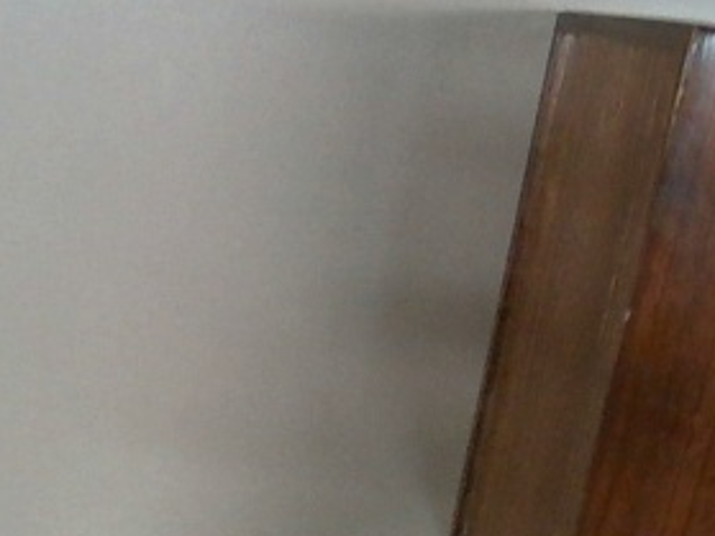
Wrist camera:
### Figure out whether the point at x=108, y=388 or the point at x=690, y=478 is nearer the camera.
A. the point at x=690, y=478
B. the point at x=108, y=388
A

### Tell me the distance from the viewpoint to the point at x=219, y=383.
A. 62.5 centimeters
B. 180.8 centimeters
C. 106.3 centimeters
A

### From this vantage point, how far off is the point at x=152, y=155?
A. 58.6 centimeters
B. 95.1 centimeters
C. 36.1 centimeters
A

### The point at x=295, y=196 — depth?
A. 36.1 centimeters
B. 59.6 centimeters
B

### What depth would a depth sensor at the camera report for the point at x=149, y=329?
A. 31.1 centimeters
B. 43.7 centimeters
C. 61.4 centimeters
C

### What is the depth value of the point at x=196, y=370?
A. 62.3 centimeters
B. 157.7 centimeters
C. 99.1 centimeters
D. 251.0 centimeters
A

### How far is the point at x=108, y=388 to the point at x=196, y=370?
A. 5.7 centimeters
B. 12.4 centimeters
A

